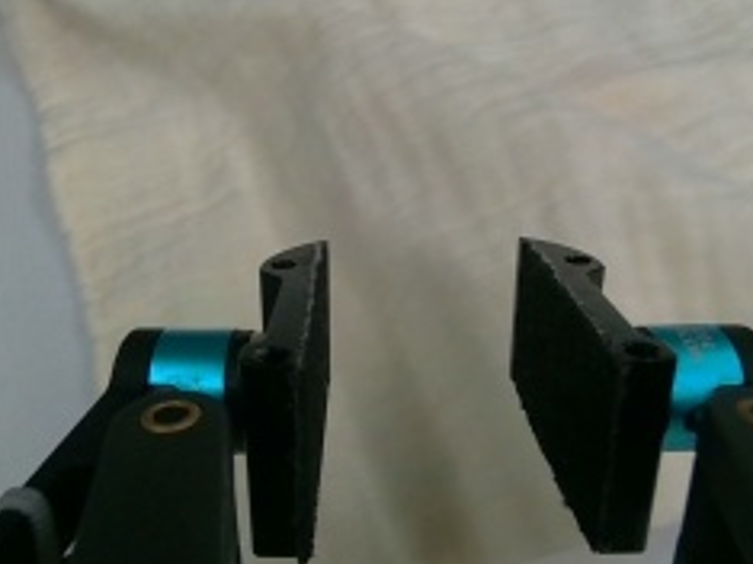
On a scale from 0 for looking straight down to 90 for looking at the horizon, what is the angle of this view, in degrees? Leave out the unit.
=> 34
